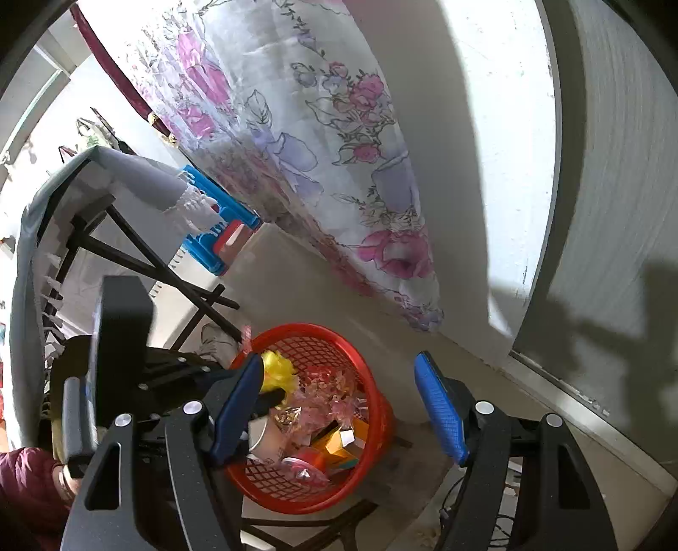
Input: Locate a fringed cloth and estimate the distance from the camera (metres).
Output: (140, 182), 0.195 meters
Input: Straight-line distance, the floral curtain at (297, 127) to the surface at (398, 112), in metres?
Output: 0.096
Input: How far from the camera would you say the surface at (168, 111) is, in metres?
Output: 0.437
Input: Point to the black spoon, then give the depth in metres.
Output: black spoon not visible
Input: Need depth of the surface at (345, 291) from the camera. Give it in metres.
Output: 0.862
